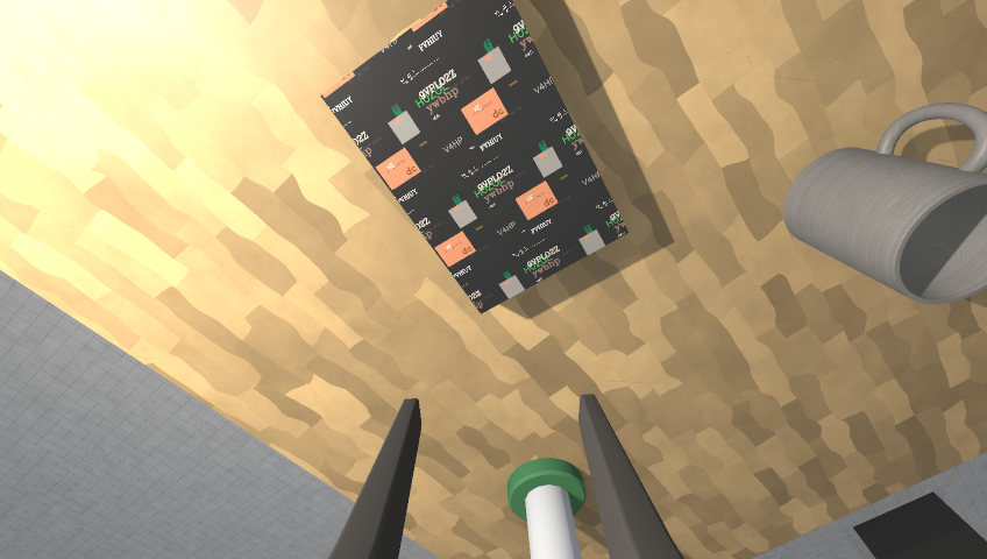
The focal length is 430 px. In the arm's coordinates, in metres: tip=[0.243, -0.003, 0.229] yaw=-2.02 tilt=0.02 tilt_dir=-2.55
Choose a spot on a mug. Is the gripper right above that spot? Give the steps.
Mug: pixel (888, 204)
Going straight down, the gripper lands at: (488, 208)
Gap right in the image ≈ 0.255 m
Gap up in the image ≈ 0.007 m
Image right, in the arm's axes = (cos(yaw), sin(yaw)) = (cos(-2.02), sin(-2.02)) = (-0.434, -0.901)
Image up, in the arm's axes = (-sin(yaw), cos(yaw)) = (0.901, -0.434)
Move = gap right × image right + gap up × image up = 0.255 × (-0.434, -0.901) + 0.007 × (0.901, -0.434) = (-0.104, -0.233) m
Goal = tip + move = (0.243, -0.003) + (-0.104, -0.233) = (0.139, -0.236) m
Distance to move = √((-0.104)² + (-0.233)²) = 0.255 m
Lined up (within 0.02 m)? 0.255 ≥ 0.02, so no
